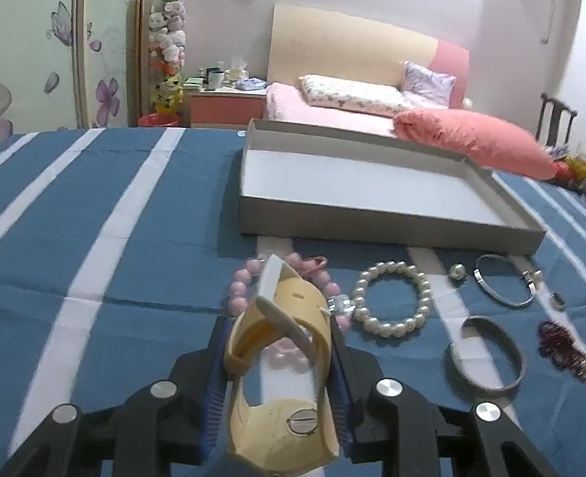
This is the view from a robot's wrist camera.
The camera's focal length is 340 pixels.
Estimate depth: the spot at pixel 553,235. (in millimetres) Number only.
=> 370
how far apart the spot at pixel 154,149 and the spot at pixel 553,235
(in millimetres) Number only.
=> 553
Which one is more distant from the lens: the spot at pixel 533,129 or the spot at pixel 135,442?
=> spot at pixel 533,129
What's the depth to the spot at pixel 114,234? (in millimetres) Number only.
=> 244
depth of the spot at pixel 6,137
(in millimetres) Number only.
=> 749
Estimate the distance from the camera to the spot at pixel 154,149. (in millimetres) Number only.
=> 384
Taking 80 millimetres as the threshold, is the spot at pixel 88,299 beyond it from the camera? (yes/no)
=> Yes.
